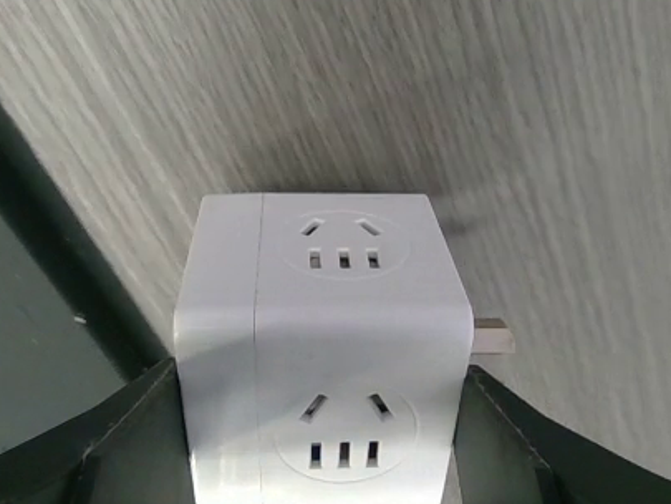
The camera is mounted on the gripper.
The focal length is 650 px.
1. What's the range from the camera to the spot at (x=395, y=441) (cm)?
13.6cm
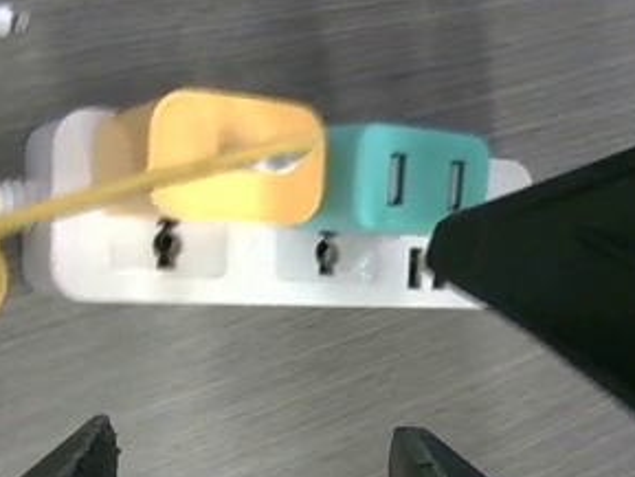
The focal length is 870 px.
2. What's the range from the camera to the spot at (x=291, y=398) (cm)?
28.2cm
